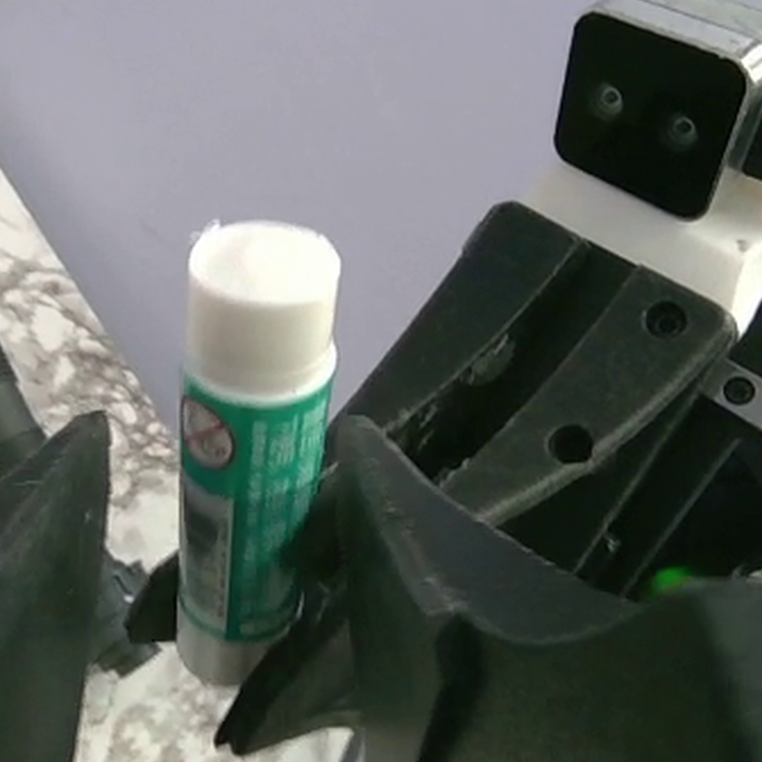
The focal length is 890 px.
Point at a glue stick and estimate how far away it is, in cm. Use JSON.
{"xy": [264, 277], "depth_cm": 10.4}
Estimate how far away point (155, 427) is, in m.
0.794
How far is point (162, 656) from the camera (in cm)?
63.5
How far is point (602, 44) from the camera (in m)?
0.195
